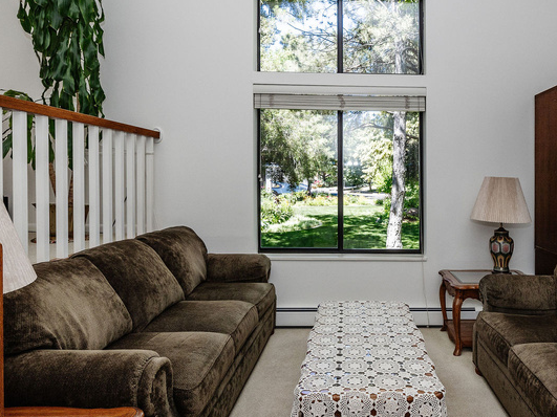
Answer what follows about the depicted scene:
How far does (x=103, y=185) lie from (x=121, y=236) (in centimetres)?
44

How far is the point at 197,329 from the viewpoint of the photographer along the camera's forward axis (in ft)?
9.47

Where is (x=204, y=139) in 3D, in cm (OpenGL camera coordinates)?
(-61, 59, -457)

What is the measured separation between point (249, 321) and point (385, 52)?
8.82 ft

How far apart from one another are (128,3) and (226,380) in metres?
3.36

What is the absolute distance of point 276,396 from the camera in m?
3.08

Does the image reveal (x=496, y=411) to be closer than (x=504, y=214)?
Yes

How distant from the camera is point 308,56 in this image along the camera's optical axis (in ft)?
15.0

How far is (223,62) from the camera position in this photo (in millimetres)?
4498

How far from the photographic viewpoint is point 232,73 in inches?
177

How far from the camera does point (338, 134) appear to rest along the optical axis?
15.0ft

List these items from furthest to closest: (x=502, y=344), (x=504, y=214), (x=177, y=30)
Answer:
(x=177, y=30)
(x=504, y=214)
(x=502, y=344)

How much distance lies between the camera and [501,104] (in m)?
4.20

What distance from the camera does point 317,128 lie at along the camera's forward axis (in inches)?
181

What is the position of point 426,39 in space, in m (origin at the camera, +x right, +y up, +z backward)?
(1.29, 1.48, -4.28)

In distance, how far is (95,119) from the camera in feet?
11.5

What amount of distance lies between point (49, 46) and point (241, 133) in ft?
4.86

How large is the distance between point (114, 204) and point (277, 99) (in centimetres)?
155

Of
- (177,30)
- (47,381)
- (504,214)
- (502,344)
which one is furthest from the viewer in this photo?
(177,30)

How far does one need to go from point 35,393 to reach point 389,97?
3.40 meters

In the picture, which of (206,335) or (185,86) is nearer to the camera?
(206,335)

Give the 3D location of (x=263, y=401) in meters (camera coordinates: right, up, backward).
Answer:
(-0.07, -1.11, -3.03)
